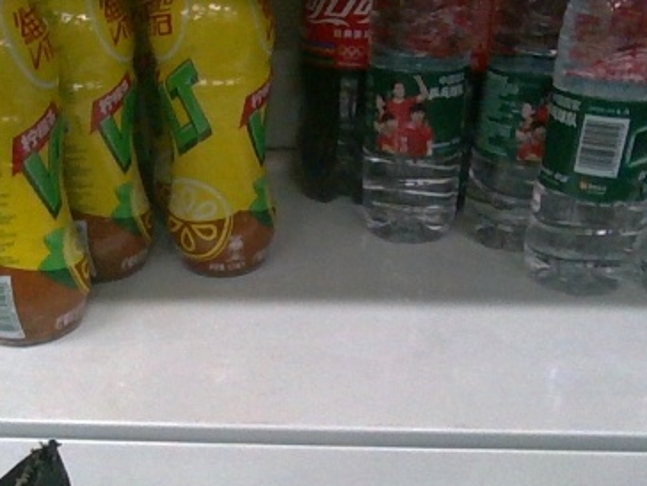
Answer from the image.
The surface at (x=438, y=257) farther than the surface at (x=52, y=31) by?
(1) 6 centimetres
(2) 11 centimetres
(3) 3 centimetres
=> (2)
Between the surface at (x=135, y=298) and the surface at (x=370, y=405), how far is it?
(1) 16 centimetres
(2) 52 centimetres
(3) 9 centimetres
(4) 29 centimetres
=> (1)
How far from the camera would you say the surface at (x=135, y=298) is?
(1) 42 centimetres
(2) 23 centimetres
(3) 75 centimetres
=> (1)
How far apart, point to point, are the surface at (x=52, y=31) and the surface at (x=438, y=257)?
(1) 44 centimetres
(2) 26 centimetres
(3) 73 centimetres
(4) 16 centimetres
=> (2)
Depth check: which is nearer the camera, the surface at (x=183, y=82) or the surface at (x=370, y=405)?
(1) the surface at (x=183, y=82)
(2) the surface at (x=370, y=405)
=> (2)
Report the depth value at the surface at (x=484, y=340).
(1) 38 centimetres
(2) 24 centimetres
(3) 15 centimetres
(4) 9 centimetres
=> (1)
